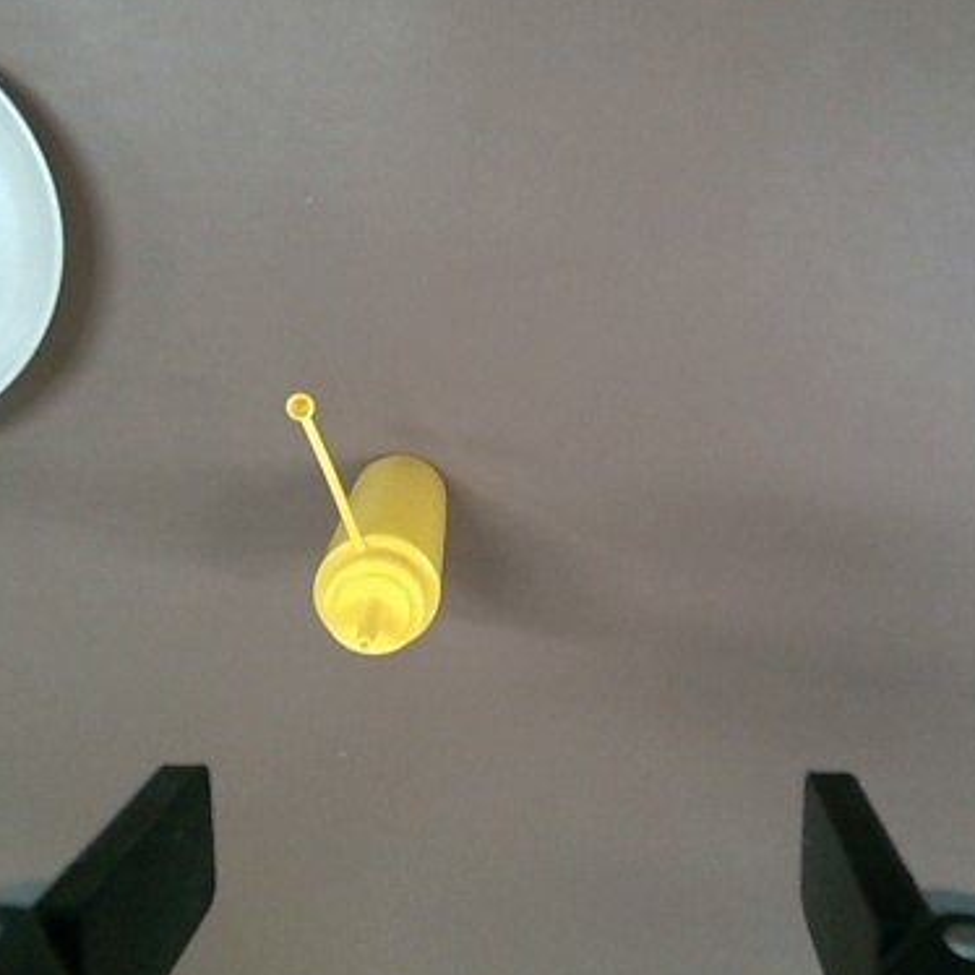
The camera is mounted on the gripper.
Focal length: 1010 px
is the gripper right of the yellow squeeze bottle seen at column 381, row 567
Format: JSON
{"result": true}
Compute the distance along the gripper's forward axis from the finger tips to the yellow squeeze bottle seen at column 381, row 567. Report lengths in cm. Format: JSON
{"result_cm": 21}
